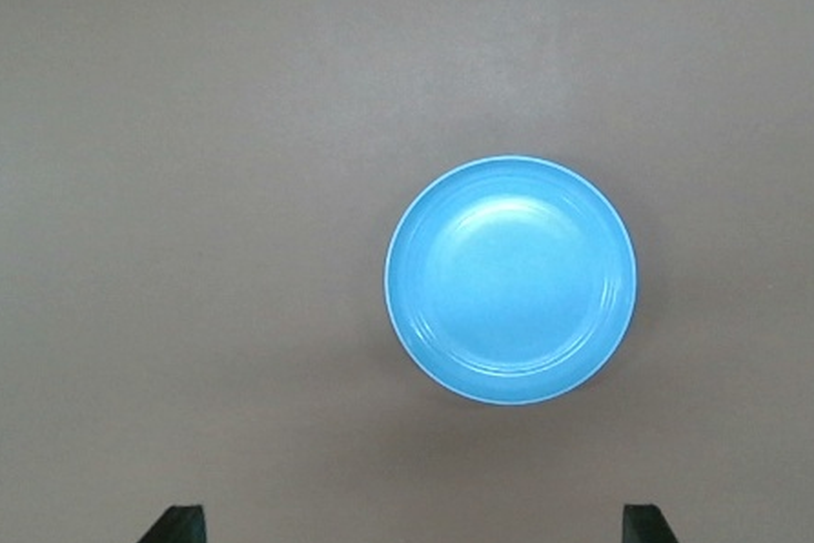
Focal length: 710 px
[INFO] the blue plate width across: 0.196 m
[INFO] range to the blue plate: 0.574 m
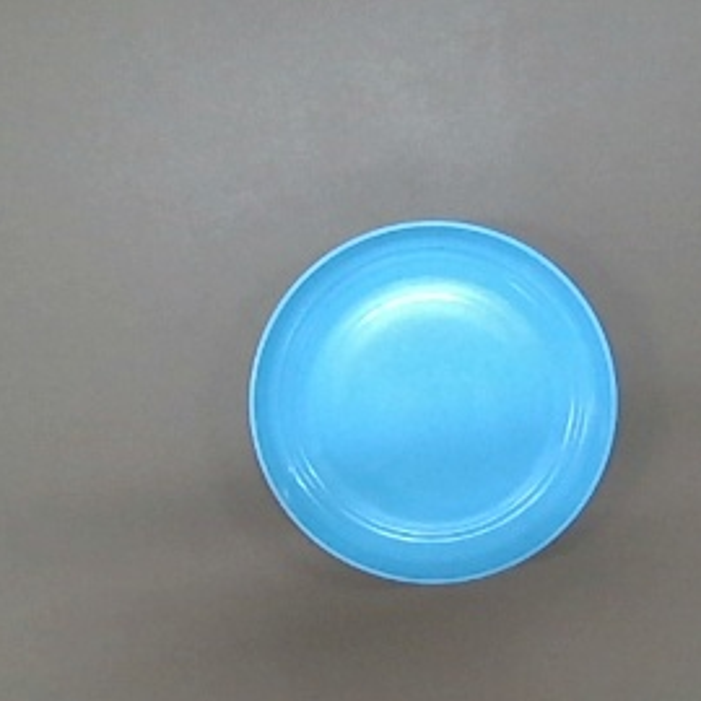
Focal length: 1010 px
[INFO] range to the blue plate: 0.560 m
